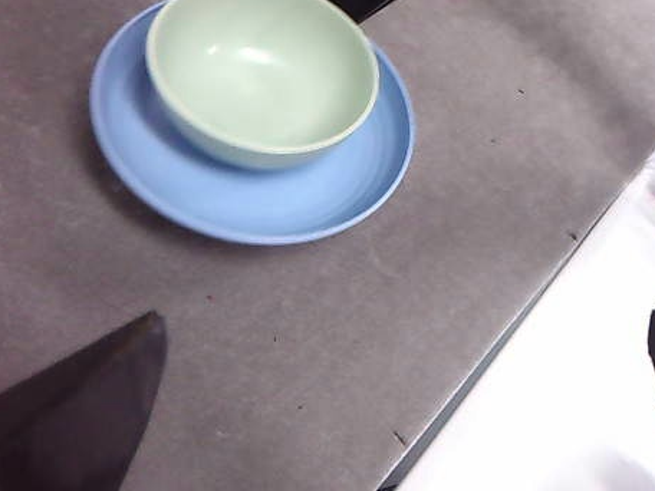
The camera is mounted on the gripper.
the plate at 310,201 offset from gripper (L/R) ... left: 2.7in
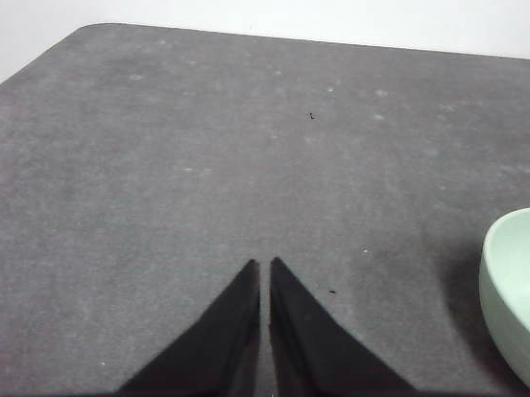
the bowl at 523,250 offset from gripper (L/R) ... right: 6.2in
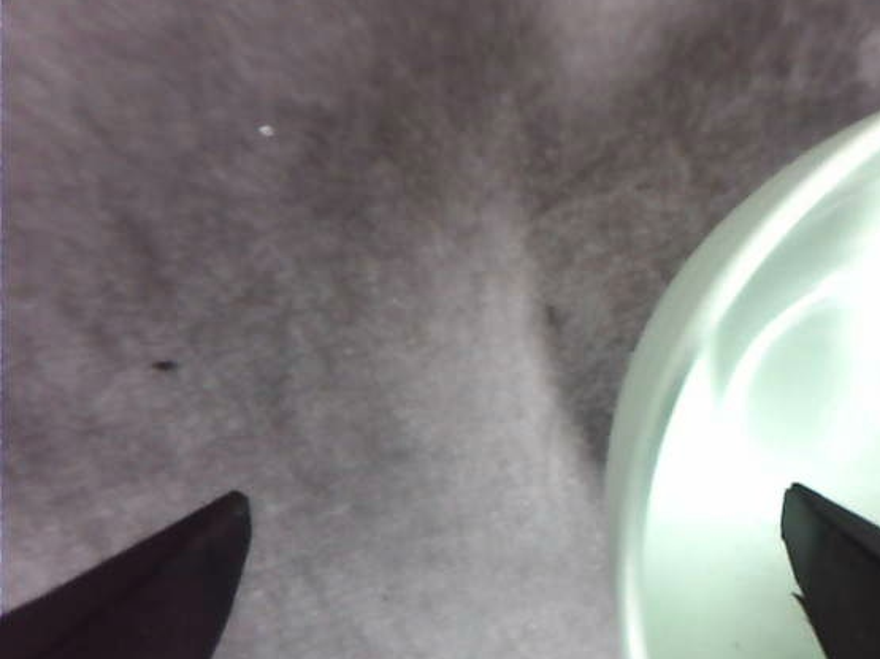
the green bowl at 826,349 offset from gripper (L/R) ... right: 2.5in
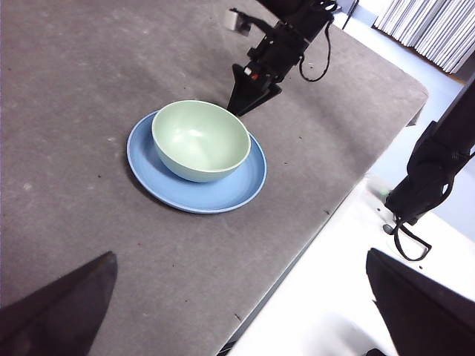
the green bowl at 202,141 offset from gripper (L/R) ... left: 2.5in
